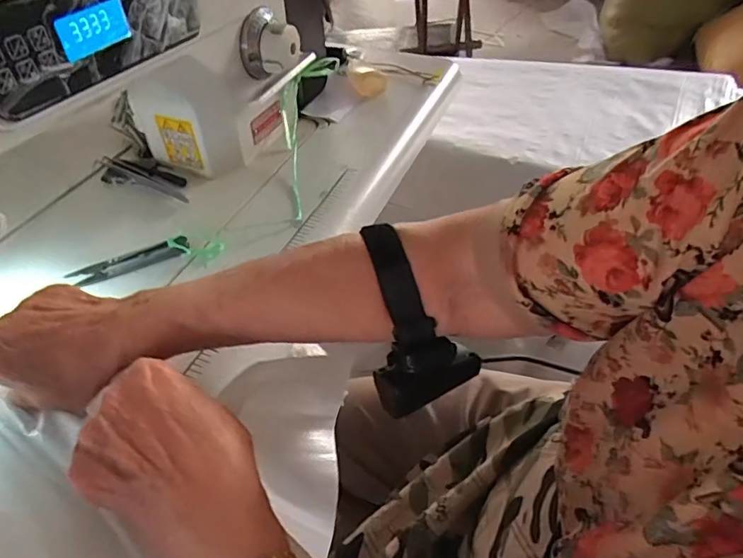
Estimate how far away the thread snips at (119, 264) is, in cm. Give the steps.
Opposite edges: (66, 278), (187, 238)
True span ≈ 10.6 cm
Apparent span = √((187 - 66)² + (278 - 238)²) = 127 px
Focal length ≈ 520 px
Distance from the camera = focal length × true span / apparent span = 520 × 10.6 / 127 = 43.4 cm
